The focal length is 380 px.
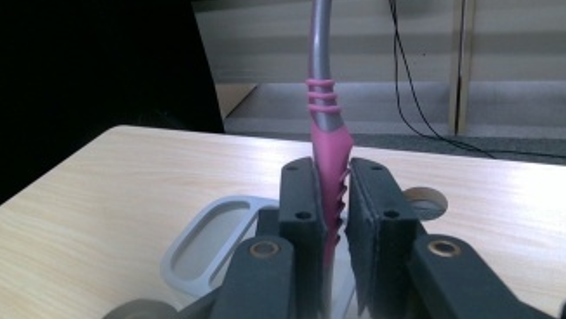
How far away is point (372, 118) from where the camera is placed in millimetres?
1728

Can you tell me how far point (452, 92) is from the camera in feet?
4.76

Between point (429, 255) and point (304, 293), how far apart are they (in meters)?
0.03

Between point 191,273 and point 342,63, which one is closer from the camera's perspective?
point 191,273

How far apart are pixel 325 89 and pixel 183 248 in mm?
175

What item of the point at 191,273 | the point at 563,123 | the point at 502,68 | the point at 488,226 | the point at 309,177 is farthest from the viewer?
the point at 563,123

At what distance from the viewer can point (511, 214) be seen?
336 millimetres

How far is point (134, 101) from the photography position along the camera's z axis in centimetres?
156.1

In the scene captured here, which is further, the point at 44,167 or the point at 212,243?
the point at 44,167

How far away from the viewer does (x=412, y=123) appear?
1.65 metres

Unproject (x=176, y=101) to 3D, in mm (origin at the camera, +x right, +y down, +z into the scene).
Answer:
(-421, -230, 1520)

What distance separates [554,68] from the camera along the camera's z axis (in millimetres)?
1256

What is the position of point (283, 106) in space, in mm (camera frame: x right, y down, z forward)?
(8, -286, 2054)

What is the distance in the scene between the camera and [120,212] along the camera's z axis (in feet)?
1.55

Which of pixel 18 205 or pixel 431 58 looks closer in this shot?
pixel 18 205

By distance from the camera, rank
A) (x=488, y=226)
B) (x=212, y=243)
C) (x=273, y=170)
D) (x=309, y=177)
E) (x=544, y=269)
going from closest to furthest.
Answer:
(x=309, y=177), (x=212, y=243), (x=544, y=269), (x=488, y=226), (x=273, y=170)

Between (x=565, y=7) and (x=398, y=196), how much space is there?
1.45 m

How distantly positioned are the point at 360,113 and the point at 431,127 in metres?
0.32

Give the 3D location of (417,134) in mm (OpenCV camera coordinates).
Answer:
(589, -110, 1629)

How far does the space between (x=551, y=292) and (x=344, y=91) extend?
1.51 metres

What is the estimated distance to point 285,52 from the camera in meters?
1.67

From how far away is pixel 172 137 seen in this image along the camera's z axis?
605 millimetres

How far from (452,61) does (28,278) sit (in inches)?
55.67
